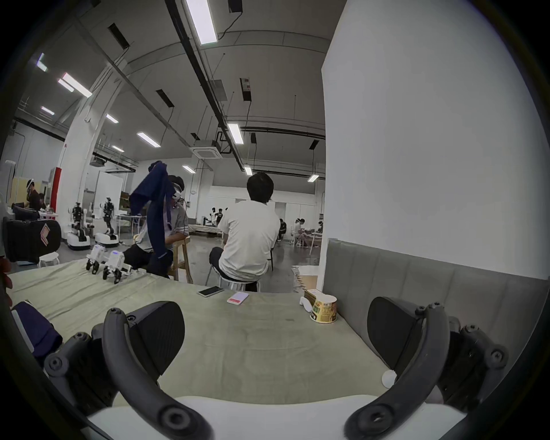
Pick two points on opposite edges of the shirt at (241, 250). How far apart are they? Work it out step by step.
Physical span ≈ 59.7 cm
Edges: (233, 278), (257, 201)
Span in the image = sqrt((257 - 233)^2 + (278 - 201)^2) = 81 px
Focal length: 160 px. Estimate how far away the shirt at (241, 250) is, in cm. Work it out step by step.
Distance from the camera = focal length * physical span / span in the image = 160 * 59.7 / 81 = 117.9 cm
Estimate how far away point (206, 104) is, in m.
4.932
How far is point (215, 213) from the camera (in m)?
8.428
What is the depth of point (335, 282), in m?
0.819
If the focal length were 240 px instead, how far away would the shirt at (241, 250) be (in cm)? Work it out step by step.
Distance from the camera = focal length * physical span / span in the image = 240 * 59.7 / 81 = 176.9 cm
